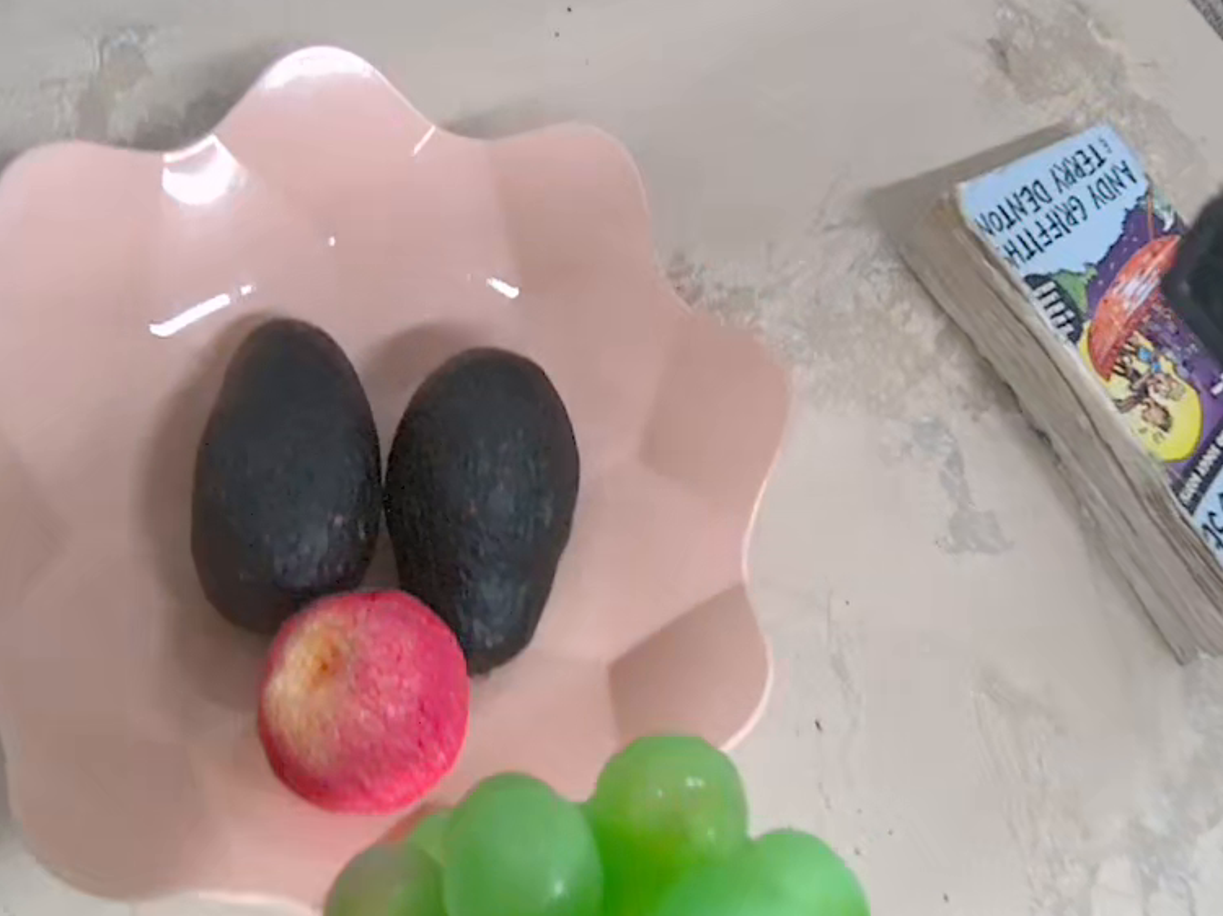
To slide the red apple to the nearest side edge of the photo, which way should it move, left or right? Left
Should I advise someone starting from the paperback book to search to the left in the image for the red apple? Yes
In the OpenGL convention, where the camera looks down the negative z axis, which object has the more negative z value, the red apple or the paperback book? The paperback book
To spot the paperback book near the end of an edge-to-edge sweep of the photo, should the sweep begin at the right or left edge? Left
